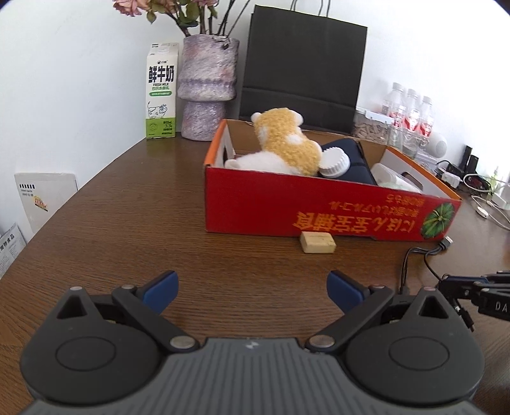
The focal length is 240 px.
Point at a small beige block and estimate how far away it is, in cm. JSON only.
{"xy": [314, 242], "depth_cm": 22.3}
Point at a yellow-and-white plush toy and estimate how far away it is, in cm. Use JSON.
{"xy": [287, 152], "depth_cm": 25.7}
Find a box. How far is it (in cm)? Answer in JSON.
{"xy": [162, 58], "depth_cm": 41.7}
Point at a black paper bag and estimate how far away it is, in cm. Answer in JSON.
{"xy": [303, 61], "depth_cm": 42.0}
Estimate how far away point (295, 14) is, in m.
0.369
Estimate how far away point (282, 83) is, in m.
0.447
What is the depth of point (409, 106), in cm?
51.5
